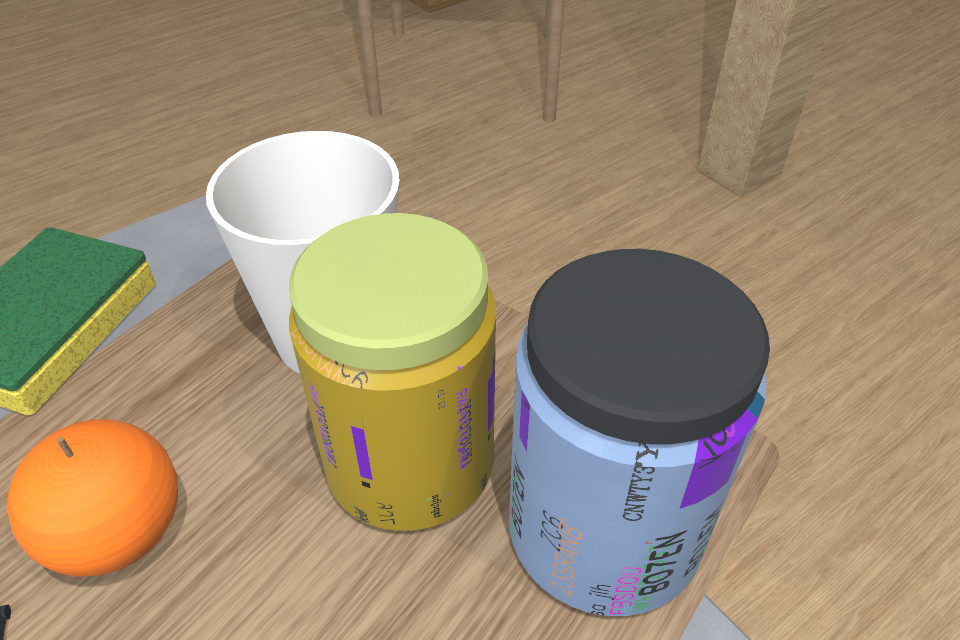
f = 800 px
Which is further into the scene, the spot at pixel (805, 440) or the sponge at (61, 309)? I think the spot at pixel (805, 440).
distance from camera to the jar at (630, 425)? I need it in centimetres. The jar at (630, 425) sits about 23.5 cm away.
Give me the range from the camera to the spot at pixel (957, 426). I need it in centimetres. About 115.8 cm from the camera.
